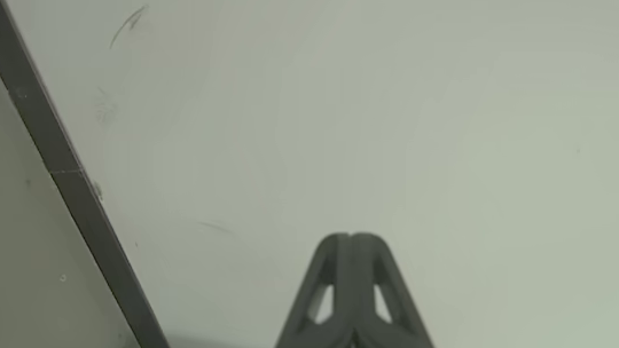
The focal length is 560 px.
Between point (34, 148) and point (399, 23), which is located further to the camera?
point (34, 148)

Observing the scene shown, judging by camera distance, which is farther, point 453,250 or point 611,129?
point 453,250

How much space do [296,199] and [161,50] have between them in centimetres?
21.9

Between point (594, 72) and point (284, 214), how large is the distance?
37.4 cm

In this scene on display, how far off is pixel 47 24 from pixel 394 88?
1.201ft

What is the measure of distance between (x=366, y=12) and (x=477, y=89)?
0.452 feet

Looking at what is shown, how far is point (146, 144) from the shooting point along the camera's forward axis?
2.157ft

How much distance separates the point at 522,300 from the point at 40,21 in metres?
0.636

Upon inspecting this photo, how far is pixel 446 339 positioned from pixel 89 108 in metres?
0.525

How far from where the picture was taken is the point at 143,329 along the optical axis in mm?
804

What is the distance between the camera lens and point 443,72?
1.847ft

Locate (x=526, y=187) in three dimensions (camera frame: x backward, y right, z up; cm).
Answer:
(-60.4, 24.6, -1.5)

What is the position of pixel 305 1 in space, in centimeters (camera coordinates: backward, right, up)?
(-55.3, -0.2, 16.6)

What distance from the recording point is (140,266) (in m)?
0.749

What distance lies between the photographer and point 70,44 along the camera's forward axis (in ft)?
2.010

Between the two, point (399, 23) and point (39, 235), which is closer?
point (399, 23)

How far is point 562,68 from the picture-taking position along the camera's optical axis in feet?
1.767

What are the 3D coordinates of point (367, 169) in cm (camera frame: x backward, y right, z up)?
(-62.7, 6.8, 0.4)

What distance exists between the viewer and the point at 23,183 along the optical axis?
0.691m

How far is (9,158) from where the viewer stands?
26.63 inches

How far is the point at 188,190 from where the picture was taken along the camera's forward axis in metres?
0.680
